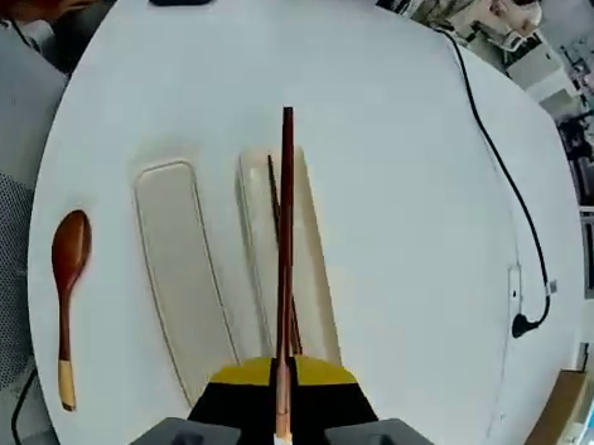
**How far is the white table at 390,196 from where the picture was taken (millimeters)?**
That's 252 millimeters.

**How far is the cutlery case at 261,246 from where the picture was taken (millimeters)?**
That's 209 millimeters.

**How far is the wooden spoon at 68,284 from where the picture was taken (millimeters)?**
That's 153 millimeters.

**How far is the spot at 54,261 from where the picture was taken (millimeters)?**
That's 150 millimeters.

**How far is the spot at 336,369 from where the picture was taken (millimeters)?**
That's 88 millimeters.

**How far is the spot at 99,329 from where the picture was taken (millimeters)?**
That's 160 millimeters.

